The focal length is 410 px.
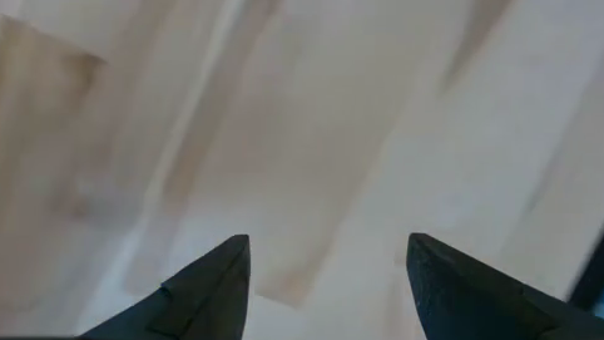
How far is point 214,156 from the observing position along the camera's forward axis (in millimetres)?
193

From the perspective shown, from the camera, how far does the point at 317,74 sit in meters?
0.20

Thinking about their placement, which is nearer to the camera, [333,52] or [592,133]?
[333,52]

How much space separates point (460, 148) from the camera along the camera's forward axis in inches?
8.31

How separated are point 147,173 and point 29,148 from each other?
0.05 m

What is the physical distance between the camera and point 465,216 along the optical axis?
21.7 cm

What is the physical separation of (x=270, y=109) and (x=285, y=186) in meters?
0.04

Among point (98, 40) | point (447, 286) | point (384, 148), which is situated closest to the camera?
point (447, 286)

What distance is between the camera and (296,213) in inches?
7.98

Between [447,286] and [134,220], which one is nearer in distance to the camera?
[447,286]

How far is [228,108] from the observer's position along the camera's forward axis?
0.19m

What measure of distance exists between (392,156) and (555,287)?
0.13 meters

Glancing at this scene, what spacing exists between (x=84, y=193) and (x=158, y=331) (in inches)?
5.98

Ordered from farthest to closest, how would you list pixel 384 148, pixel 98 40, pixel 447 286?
pixel 384 148, pixel 98 40, pixel 447 286

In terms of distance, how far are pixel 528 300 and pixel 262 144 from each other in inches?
5.67

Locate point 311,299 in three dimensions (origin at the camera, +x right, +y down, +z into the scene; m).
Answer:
(0.005, 0.067, 0.210)

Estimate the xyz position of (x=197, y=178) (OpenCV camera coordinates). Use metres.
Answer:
(-0.050, 0.004, 0.193)

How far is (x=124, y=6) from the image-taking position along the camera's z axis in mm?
179

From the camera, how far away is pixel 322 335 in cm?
21.3

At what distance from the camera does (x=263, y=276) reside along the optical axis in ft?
0.67

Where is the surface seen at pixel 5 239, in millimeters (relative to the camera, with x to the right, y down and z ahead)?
(-137, 32, 183)

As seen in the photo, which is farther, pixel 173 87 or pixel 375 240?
pixel 375 240

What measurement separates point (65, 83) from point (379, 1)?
0.15 meters
